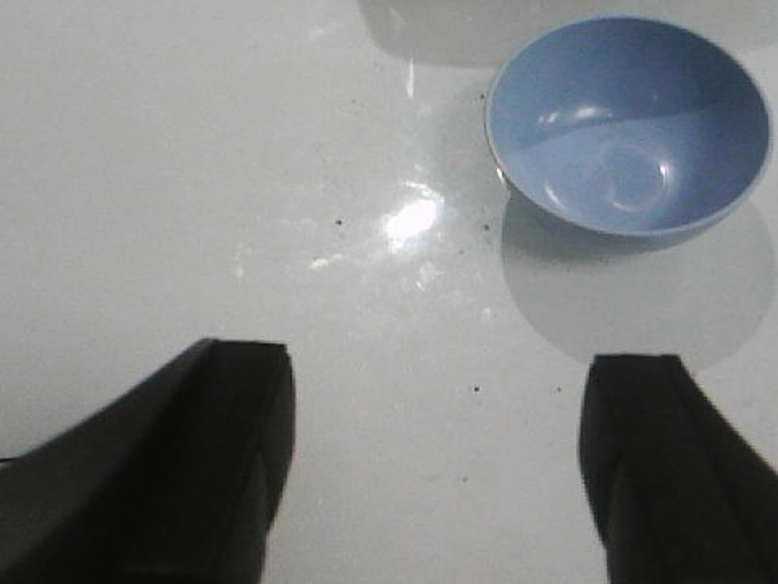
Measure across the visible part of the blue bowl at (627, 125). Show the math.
Actual size ≈ 13.3 cm
Opposite edges: (486, 104), (768, 148)
Size in pixels = √((768 - 486)² + (148 - 104)²) = 285 px
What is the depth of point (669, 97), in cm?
42.7
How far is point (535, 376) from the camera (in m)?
0.371
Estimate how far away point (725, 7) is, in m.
0.487
